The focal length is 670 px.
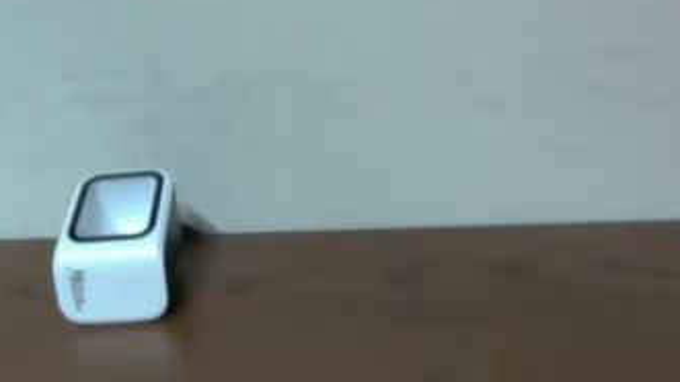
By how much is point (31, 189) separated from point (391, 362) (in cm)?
41.4

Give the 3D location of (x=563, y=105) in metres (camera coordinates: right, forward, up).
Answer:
(0.184, 0.591, 0.071)

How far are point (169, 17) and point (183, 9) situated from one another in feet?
0.05

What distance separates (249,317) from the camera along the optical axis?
1.672 ft

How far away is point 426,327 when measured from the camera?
0.49 m

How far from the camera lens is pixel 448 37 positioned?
57.2 centimetres

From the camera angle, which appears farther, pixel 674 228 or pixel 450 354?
pixel 674 228

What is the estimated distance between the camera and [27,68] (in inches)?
23.43

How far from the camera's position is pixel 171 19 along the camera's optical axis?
0.57m

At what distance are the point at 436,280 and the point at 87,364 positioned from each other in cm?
28.1

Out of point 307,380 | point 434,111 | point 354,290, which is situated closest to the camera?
point 307,380

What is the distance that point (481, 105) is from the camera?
593mm

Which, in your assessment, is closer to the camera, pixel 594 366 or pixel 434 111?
pixel 594 366

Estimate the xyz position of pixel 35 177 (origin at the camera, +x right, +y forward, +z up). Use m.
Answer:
(-0.306, 0.637, 0.014)

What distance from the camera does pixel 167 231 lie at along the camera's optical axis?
518 mm

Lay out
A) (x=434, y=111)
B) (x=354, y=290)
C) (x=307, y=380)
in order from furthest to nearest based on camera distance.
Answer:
(x=434, y=111), (x=354, y=290), (x=307, y=380)

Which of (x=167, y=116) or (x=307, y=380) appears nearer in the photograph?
(x=307, y=380)

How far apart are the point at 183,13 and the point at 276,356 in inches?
11.98

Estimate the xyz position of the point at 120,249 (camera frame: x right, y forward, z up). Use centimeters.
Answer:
(-16.7, 48.7, -4.4)

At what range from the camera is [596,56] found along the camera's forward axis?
0.57m

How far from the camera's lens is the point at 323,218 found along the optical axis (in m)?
0.64

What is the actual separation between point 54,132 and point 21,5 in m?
0.12

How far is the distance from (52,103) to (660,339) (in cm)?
53.4
